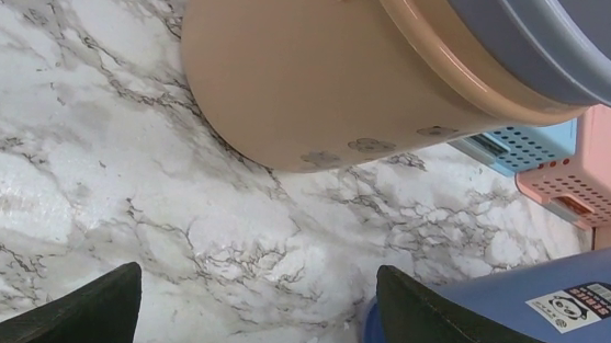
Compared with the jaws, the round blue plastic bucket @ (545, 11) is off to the right.
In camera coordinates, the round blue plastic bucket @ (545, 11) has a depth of 5.4 inches.
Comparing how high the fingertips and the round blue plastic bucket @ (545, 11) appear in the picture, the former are lower.
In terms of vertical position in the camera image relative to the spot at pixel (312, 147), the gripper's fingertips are further down.
